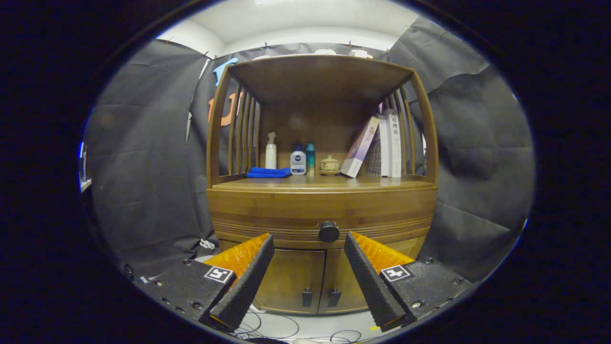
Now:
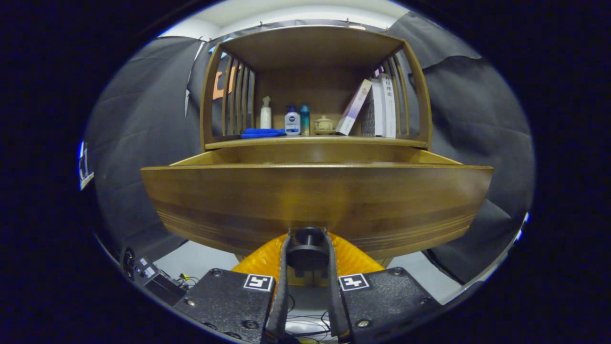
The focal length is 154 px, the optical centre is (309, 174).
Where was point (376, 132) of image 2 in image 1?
[382, 172]
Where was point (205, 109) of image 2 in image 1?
[212, 145]
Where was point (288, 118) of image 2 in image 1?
[294, 157]
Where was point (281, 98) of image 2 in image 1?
[286, 133]
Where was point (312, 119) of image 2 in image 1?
[318, 159]
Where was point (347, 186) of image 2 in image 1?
hidden
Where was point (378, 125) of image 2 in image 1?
[384, 165]
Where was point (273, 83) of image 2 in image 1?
[279, 116]
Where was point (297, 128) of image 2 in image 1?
[302, 168]
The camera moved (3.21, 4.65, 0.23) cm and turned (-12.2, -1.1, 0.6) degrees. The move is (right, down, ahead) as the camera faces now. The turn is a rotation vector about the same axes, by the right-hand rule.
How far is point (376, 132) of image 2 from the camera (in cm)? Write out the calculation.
Match in image 1: (382, 172)
Lens distortion: too large to triangulate
Estimated depth ≈ 44.0 cm
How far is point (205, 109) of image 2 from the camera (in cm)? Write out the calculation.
Match in image 1: (212, 145)
Lens distortion: too large to triangulate
Estimated depth ≈ 27.1 cm
